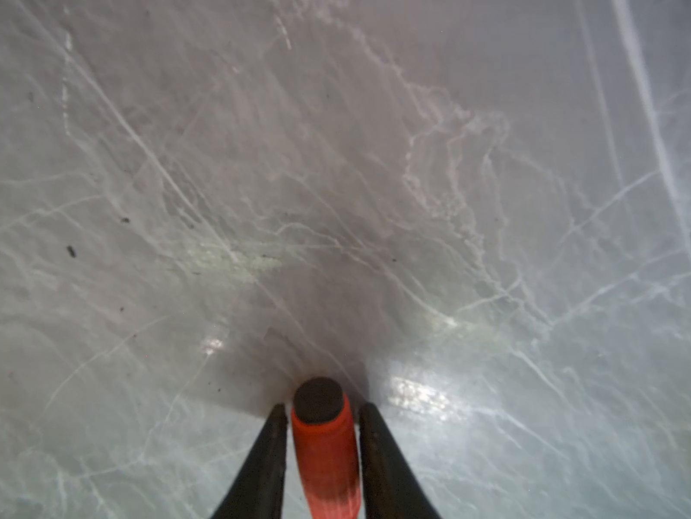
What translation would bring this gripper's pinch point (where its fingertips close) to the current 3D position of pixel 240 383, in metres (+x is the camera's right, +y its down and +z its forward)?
(-0.028, -0.011, 0.001)

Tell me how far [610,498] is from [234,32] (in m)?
0.183

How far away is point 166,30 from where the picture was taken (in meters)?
0.069

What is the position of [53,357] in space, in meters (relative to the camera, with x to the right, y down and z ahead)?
(-0.097, 0.031, 0.090)

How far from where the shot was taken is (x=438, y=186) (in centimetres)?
8.1

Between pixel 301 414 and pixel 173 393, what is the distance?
0.153ft

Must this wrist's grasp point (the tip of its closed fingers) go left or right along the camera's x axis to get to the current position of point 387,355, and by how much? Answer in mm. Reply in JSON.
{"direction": "right", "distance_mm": 20}

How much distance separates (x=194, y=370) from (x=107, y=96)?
0.258ft

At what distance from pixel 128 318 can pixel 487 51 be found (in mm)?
124

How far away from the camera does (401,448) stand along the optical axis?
0.339 feet

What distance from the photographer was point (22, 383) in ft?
0.304

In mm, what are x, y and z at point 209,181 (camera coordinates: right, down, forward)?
(-38, -20, 79)

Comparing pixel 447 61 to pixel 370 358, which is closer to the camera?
pixel 447 61

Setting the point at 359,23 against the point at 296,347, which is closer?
the point at 359,23

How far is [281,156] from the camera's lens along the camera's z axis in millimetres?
78

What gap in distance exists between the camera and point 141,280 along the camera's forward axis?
0.279ft

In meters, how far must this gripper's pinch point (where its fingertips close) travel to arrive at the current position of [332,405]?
0.012

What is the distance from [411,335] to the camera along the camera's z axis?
92 millimetres

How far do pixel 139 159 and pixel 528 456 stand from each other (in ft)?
0.498

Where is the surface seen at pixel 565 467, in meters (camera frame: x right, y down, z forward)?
(0.075, 0.067, 0.106)

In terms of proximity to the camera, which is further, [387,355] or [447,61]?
[387,355]

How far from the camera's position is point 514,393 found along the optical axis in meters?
0.099

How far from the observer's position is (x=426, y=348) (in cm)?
9.4

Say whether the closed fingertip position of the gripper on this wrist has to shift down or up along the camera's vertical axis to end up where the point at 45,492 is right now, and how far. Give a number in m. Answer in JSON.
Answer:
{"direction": "down", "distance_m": 0.034}

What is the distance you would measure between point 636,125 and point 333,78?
0.079 meters
